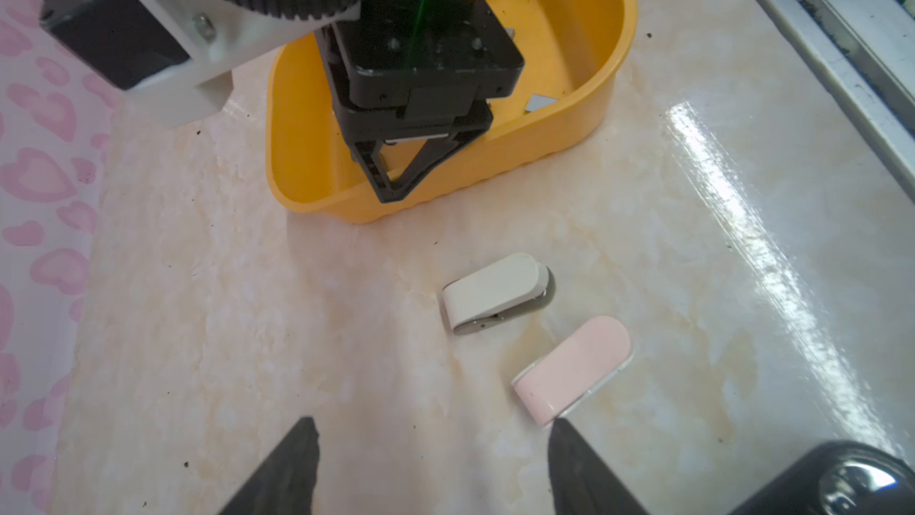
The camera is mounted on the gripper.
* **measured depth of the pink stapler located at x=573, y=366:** 17.1 cm
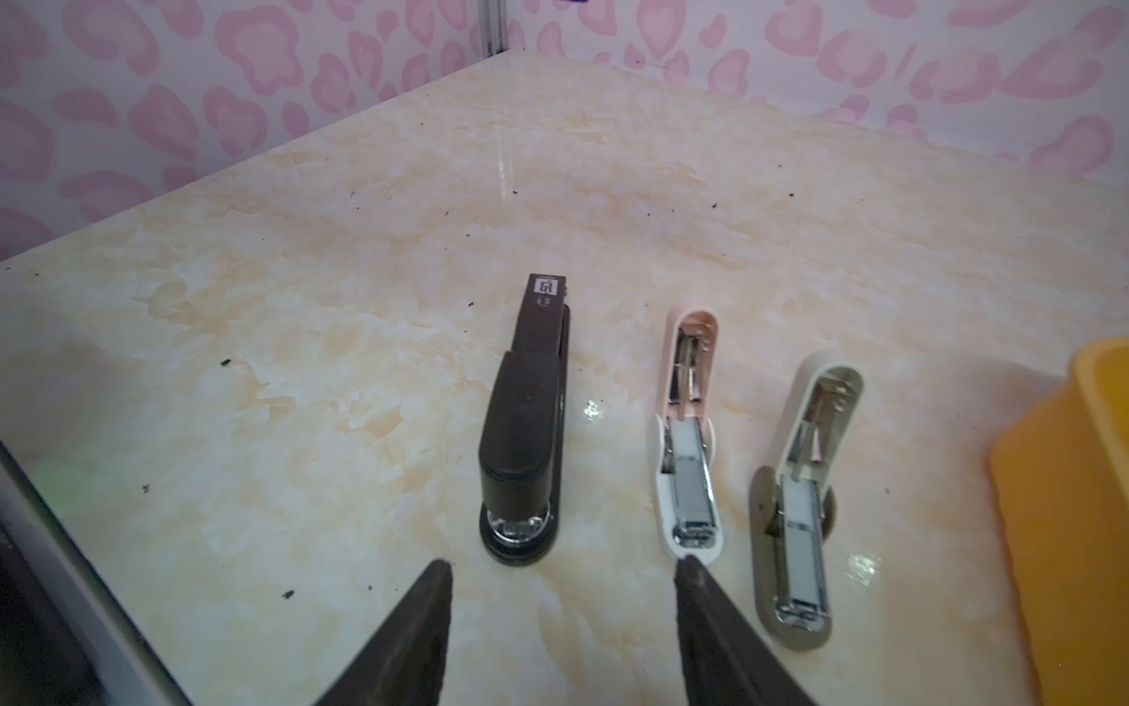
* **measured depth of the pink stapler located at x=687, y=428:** 19.8 cm
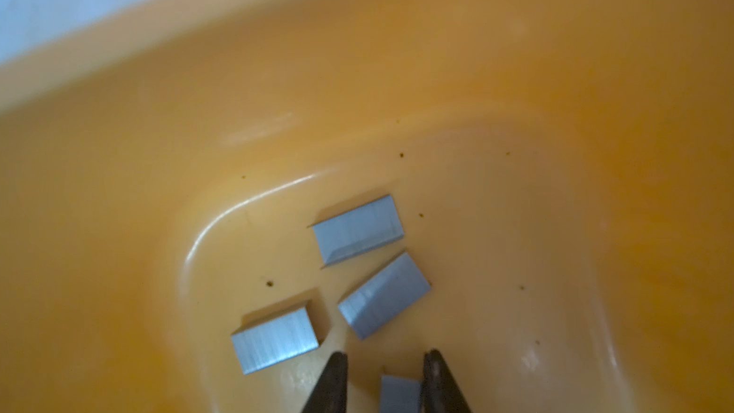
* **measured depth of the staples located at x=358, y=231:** 9.6 cm
